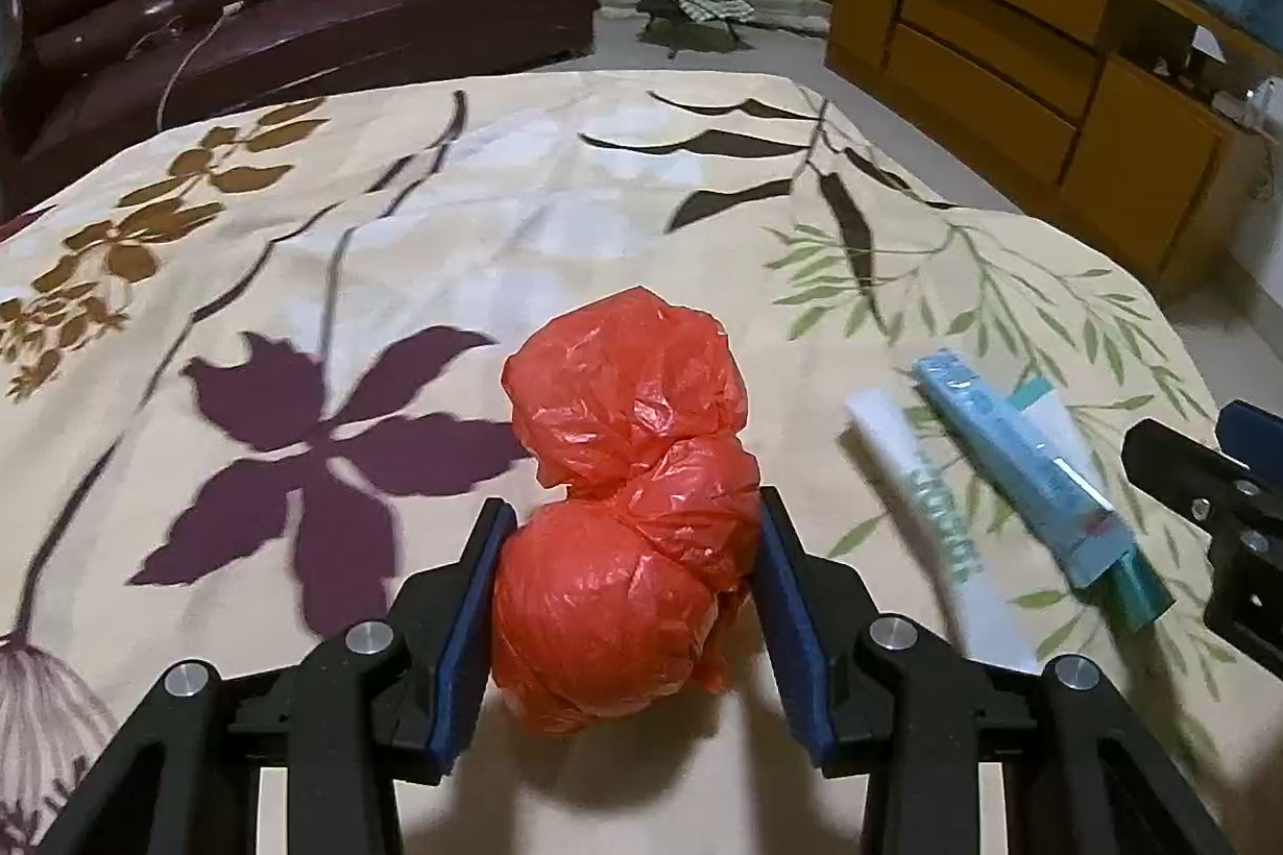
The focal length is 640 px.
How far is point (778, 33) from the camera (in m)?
2.19
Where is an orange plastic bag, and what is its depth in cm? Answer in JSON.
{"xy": [616, 593], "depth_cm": 8.9}
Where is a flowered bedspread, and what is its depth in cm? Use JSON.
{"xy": [188, 410], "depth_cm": 17.2}
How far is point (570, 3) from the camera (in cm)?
177.3
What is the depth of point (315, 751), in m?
0.05
